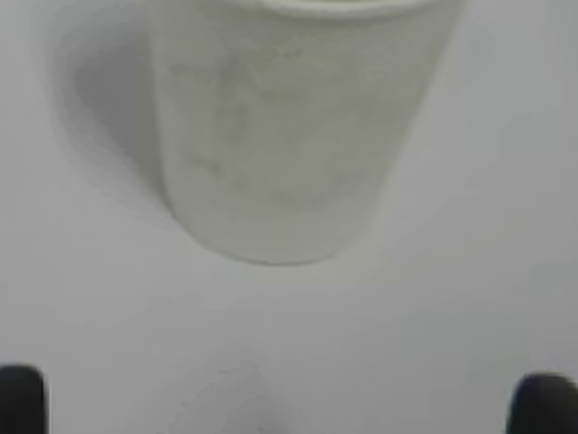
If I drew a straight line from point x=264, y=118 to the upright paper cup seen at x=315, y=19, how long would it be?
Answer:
roughly 28 millimetres
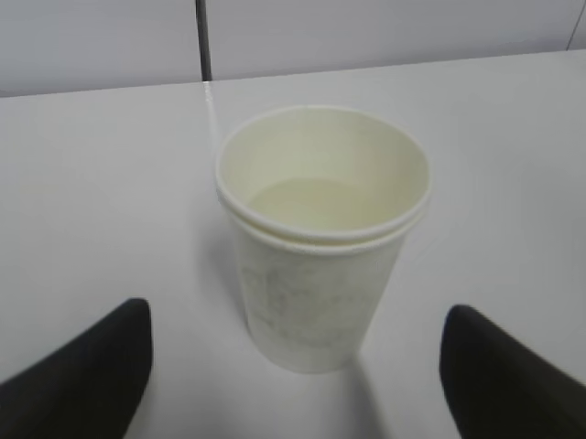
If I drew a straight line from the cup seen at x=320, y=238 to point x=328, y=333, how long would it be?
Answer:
roughly 52 millimetres
